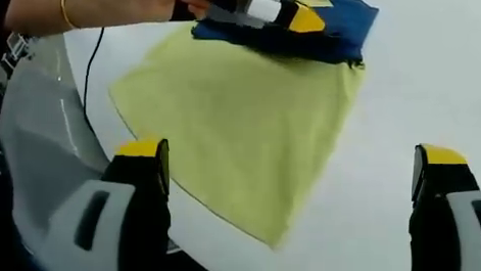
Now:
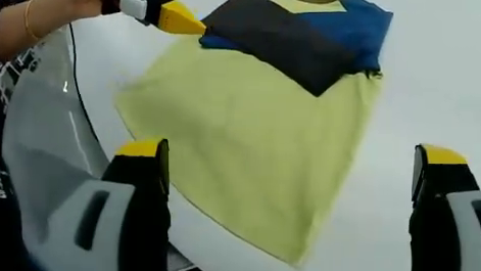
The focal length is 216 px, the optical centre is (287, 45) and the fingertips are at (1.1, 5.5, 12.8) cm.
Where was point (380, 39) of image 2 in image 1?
[364, 32]
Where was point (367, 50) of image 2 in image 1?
[351, 43]
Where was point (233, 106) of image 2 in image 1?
[220, 93]
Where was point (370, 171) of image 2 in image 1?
[350, 157]
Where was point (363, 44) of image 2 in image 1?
[347, 37]
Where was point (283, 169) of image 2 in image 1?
[265, 152]
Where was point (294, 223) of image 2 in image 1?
[274, 206]
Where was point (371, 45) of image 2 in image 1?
[355, 38]
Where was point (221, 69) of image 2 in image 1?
[210, 58]
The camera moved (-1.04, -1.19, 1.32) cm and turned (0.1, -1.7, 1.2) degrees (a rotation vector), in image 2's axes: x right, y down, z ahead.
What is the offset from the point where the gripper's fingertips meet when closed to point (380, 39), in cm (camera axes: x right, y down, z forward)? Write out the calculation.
Same point in image 1: (364, 32)
Lens distortion: small
Corrected for the turn = (364, 32) rotated by (-0.1, 1.7, -1.2) degrees = (371, 31)
Parallax in x = 371 - 380 = -9 px, too small to triangulate
Estimated depth ~ 29.8 cm
Right of the camera ~ 13.7 cm
Down from the camera ~ -0.9 cm
From the fingertips = (right, down, depth) - fingertips = (13.7, -0.9, 29.8) - (1.1, 5.5, 12.8) = (12.6, -6.4, 17.0) cm
Would closing now pinch that exact spot? no
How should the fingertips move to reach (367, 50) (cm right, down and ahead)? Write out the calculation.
Same point in image 1: (351, 43)
Lens distortion: small
Corrected for the turn = (351, 43) rotated by (-0.1, 1.7, -1.2) degrees = (358, 42)
Parallax in x = 358 - 367 = -9 px, too small to triangulate
Estimated depth ~ 28.3 cm
Right of the camera ~ 10.9 cm
Down from the camera ~ 0.8 cm
From the fingertips = (right, down, depth) - fingertips = (10.9, 0.8, 28.3) - (1.1, 5.5, 12.8) = (9.8, -4.7, 15.5) cm
Would closing now pinch that exact spot? no
